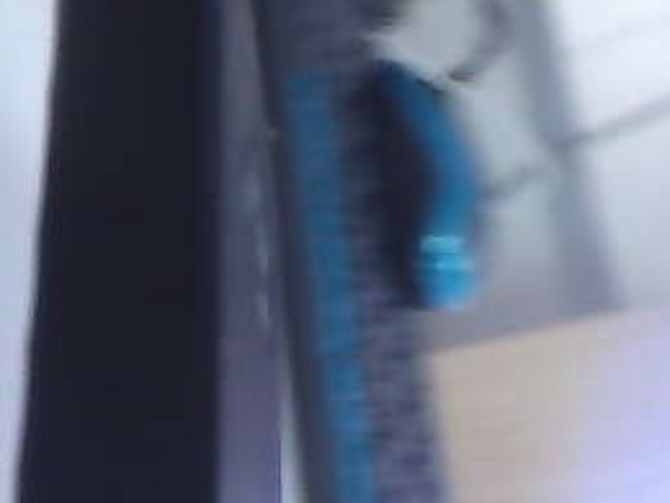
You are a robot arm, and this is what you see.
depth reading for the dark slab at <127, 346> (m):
0.08
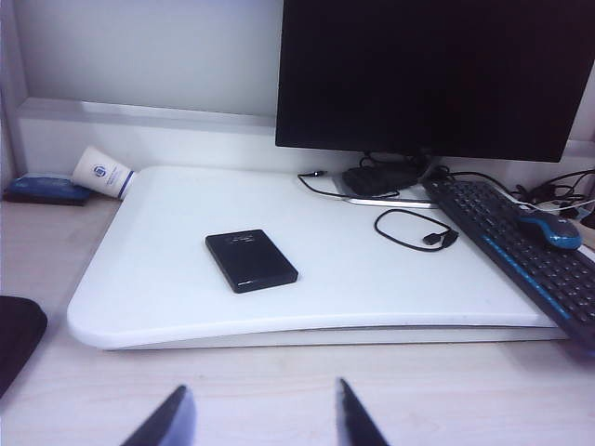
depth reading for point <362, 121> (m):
0.73
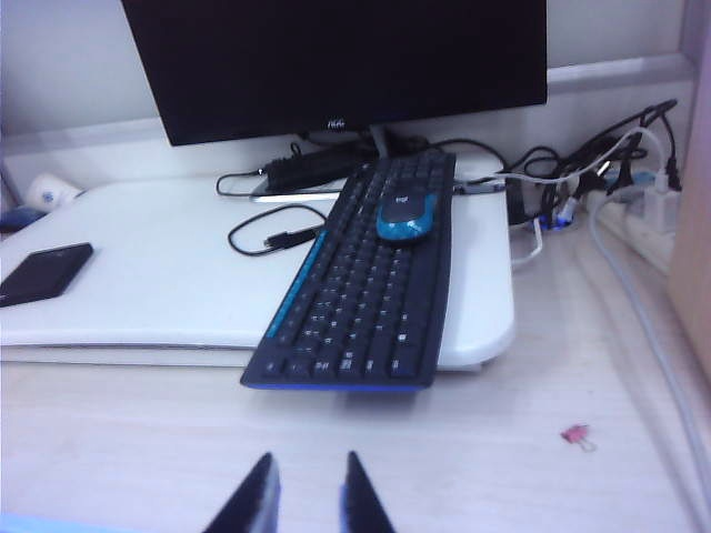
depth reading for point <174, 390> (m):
0.48
